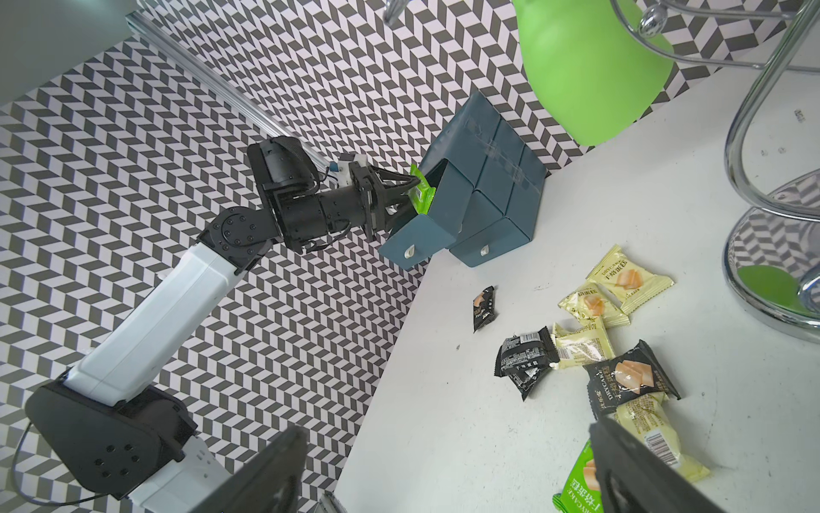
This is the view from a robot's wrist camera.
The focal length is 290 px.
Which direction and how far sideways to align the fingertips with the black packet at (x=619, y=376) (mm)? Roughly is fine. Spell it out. right by one hundred seventy-three millimetres
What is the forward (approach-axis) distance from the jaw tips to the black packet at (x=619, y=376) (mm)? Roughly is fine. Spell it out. one hundred thirty-seven millimetres
